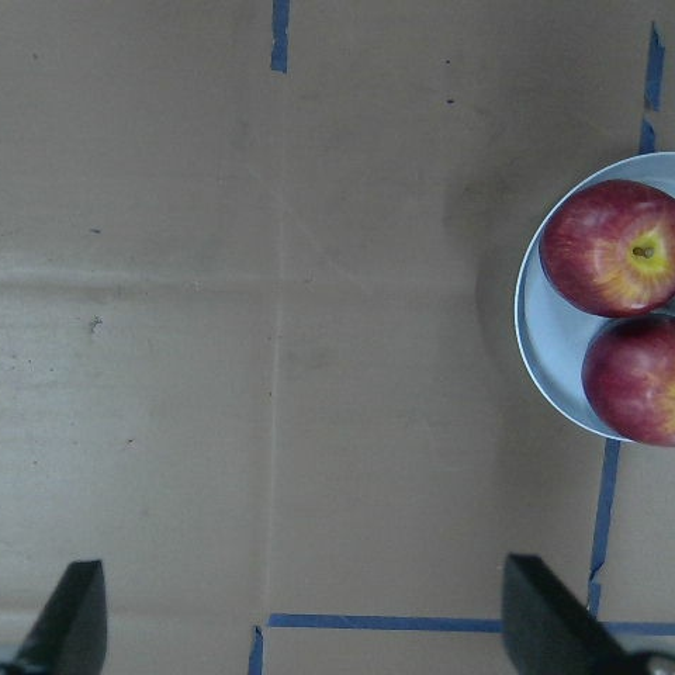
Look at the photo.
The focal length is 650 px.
> What horizontal-and-vertical displacement aligns the gripper with the streaked apple located at x=619, y=246?
(A) 18.7 cm right / 8.8 cm down
(B) 18.7 cm right / 8.8 cm up
(C) 18.7 cm left / 8.8 cm down
(D) 18.7 cm left / 8.8 cm up
(B)
